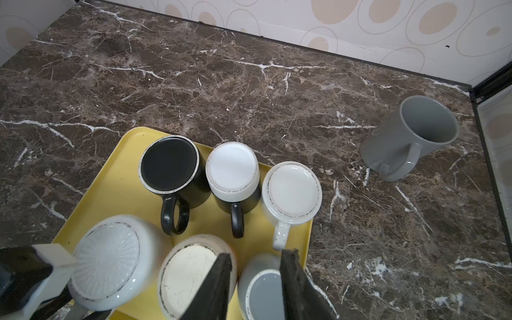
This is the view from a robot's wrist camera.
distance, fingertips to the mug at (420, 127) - 14.1 inches
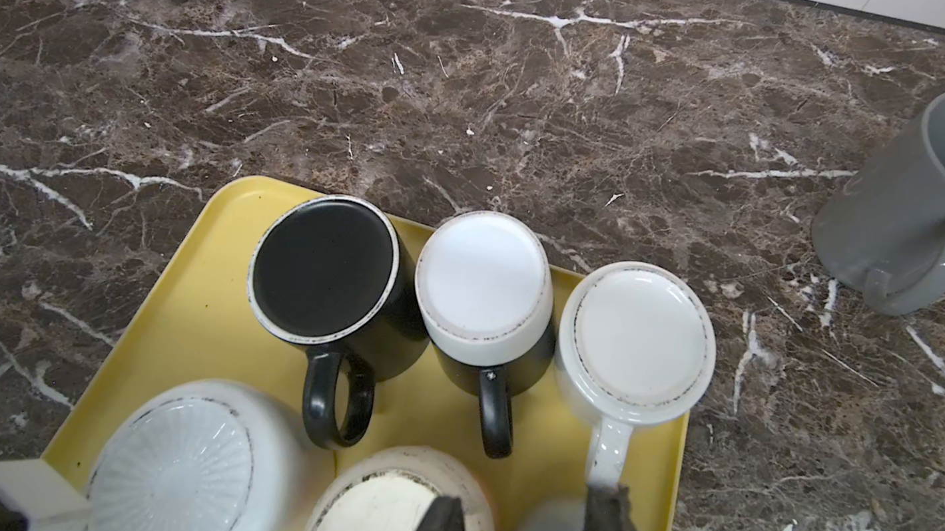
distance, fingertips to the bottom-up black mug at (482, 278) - 5.4 inches
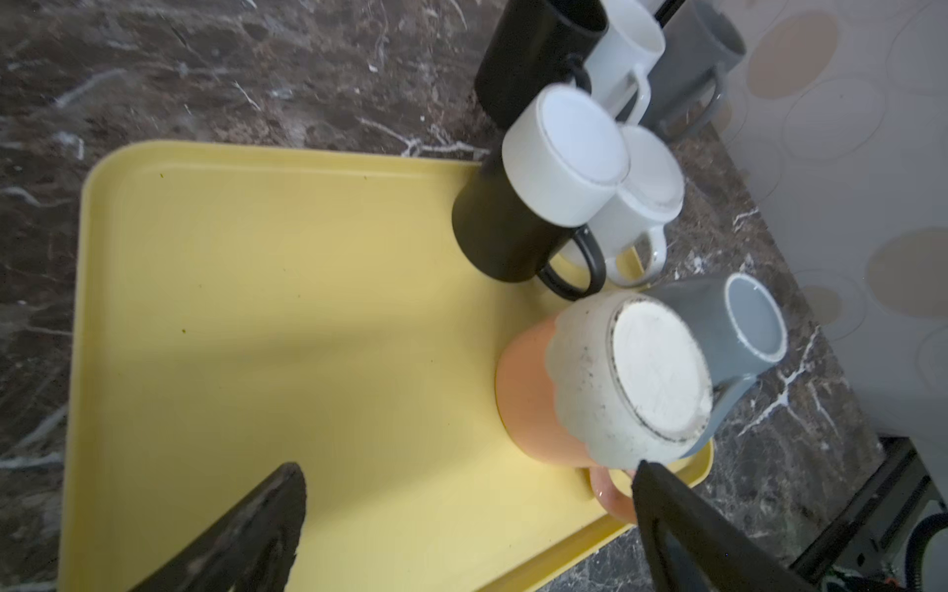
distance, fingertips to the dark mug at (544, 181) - 5.8 inches
